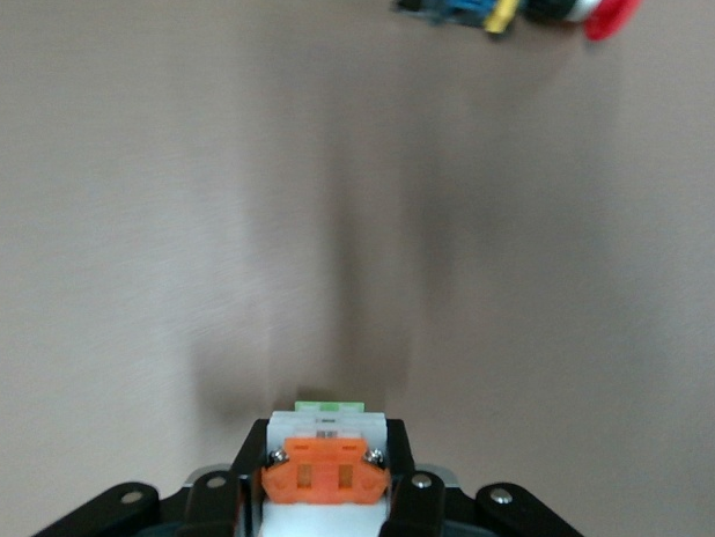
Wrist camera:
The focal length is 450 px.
Tell me how far into the scene the whitish-grey switch at x=325, y=526 sits, measured from the camera. Use centimeters. A rough figure will do.
=> 12 cm
Tell me how far into the scene pixel x=371, y=313 sits, measured from the camera. Use centimeters. A rough figure will do.
=> 17 cm
Tell me how far into the scene pixel x=565, y=530 sits, measured from the camera. Use centimeters. A rough figure will do.
=> 10 cm
Tell me how far into the scene pixel x=530, y=465 sits, measured from the camera. Use centimeters. A rough figure will do.
=> 18 cm
Tell me how far into the scene pixel x=411, y=384 sits, measured from the camera. Use centimeters. A rough figure will do.
=> 17 cm
Tell me how far into the scene pixel x=517, y=264 sits, measured from the camera. Use centimeters. A rough figure will do.
=> 17 cm
